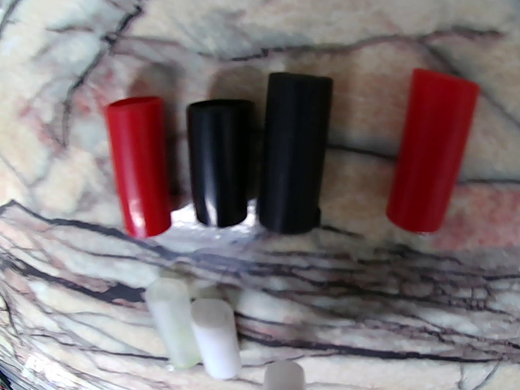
- Suppose the black cap at (x=220, y=126) got nudged directly toward the red cap at (x=443, y=101). Would it move to the right or left in the image?
- right
- If the robot must leave behind whichever item appears nearer the top of the photo, which of the black cap at (x=220, y=126) or the white cap at (x=213, y=317) does it take?
- the white cap
- If the arm picks up objects in order from the right of the image to the left, which does it grab first, the black cap at (x=220, y=126) or the red cap at (x=443, y=101)?
- the red cap
- Does the red cap at (x=443, y=101) fail to be farther from the lens than the white cap at (x=213, y=317)?
- yes
